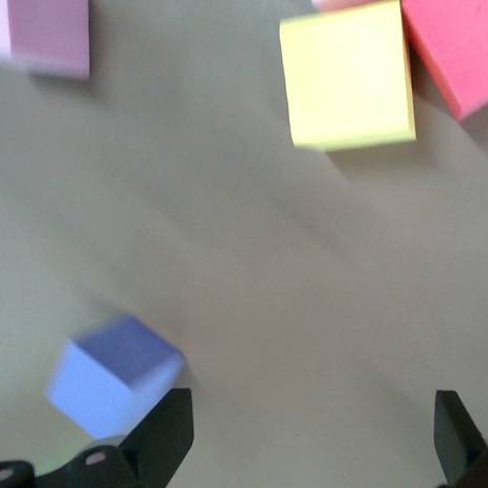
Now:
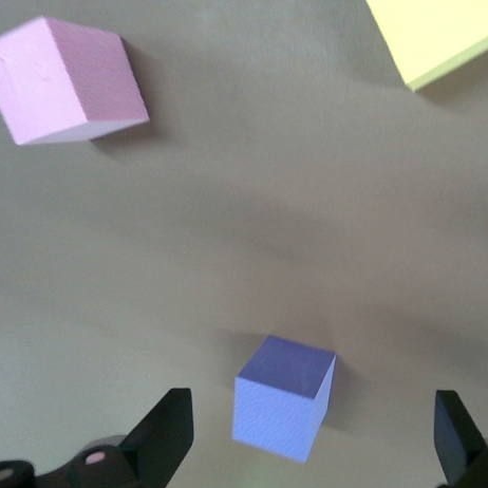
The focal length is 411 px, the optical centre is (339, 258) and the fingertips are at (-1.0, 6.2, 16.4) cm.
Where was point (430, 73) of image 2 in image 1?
[325, 144]
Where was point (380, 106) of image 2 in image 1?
[291, 150]
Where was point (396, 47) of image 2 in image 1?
[293, 109]
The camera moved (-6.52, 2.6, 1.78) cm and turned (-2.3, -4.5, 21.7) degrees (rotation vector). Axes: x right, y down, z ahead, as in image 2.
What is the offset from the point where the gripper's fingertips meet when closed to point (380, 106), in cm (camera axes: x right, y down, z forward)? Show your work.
Match in image 1: (291, 150)
Lens distortion: small
With the camera's turn undone = (291, 150) rotated by (2.3, 4.5, -21.7) degrees = (283, 153)
Shift in x = 283 - 380 = -97 px
Pixels from centre = 283 - 339 = -56 px
Depth = (focal length · move right - pixels from centre · move ahead) / shift = (411 · (-6.52) - (-56) · 1.78) / (-97) = (-2679.72 - (-99.68)) / (-97) = -2580.04 / (-97) = 26.6 cm
Right of the camera = (x - centre x) · depth / focal length = (380 - 339) · 26.6 / 411 = 2.7 cm
Down from the camera = (y - centre y) · depth / focal length = (106 - 258) · 26.6 / 411 = -9.8 cm
Offset = (right, down, depth) - fingertips = (2.7, -9.8, 26.6) - (-1.0, 6.2, 16.4) = (3.7, -16.0, 10.2) cm
Between the fingers? no
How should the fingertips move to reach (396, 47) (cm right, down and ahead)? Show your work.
Match in image 1: (293, 109)
Lens distortion: small
With the camera's turn undone = (293, 109) rotated by (2.3, 4.5, -21.7) degrees = (269, 114)
Shift in x = 269 - 396 = -127 px
Pixels from centre = 269 - 339 = -70 px
Depth = (focal length · move right - pixels from centre · move ahead) / shift = (411 · (-6.52) - (-70) · 1.78) / (-127) = (-2679.72 - (-124.6)) / (-127) = -2555.12 / (-127) = 20.1 cm
Right of the camera = (x - centre x) · depth / focal length = (396 - 339) · 20.1 / 411 = 2.8 cm
Down from the camera = (y - centre y) · depth / focal length = (47 - 258) · 20.1 / 411 = -10.3 cm
Offset = (right, down, depth) - fingertips = (2.8, -10.3, 20.1) - (-1.0, 6.2, 16.4) = (3.8, -16.5, 3.7) cm
Between the fingers? no
